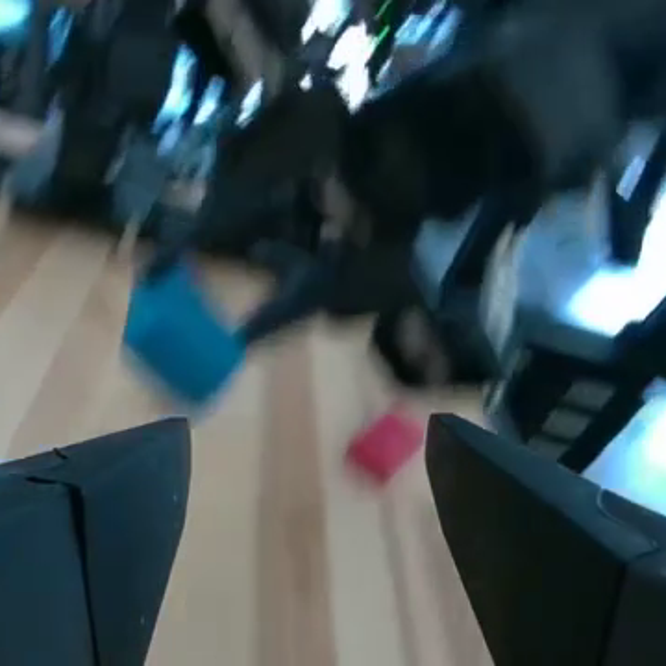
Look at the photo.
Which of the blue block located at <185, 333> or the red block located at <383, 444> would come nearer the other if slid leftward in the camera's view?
the red block
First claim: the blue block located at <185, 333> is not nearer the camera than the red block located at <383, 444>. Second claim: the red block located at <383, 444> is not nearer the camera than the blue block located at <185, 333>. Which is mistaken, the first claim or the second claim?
the first claim
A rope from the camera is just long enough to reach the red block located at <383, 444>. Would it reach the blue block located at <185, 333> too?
yes
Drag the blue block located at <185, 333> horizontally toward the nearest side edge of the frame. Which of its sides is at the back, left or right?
right
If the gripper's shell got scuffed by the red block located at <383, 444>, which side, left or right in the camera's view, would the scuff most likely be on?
right
